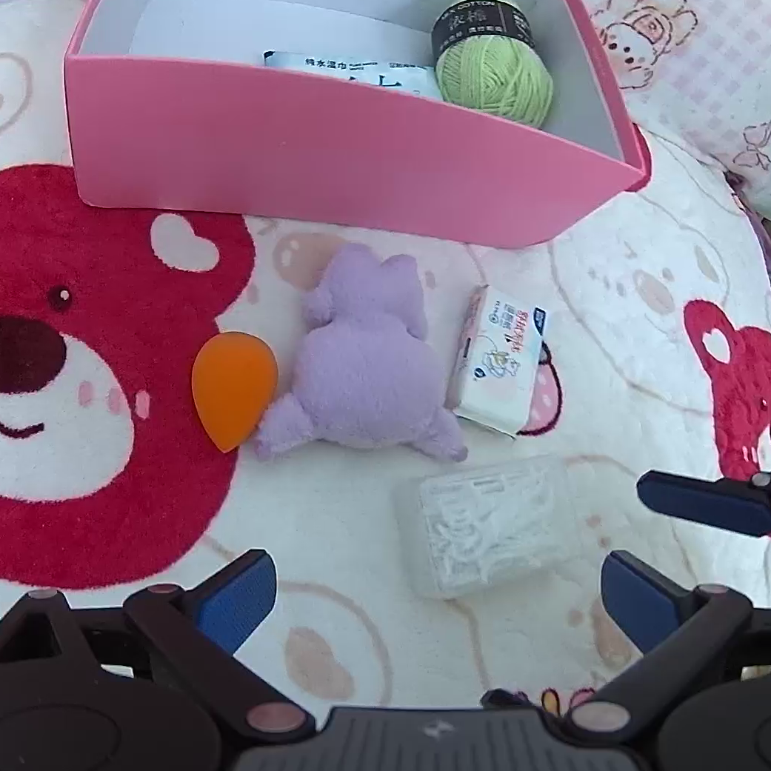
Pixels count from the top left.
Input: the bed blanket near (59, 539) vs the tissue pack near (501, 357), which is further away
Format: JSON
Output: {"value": "tissue pack"}
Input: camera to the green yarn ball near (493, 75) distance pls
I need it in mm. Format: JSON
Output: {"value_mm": 295}
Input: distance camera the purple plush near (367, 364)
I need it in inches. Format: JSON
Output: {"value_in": 9.9}
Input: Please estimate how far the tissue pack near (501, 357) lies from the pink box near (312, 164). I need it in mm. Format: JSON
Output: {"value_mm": 145}
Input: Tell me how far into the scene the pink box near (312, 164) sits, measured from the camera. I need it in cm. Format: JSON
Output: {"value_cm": 23.6}
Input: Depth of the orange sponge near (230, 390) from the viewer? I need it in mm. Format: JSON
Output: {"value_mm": 230}
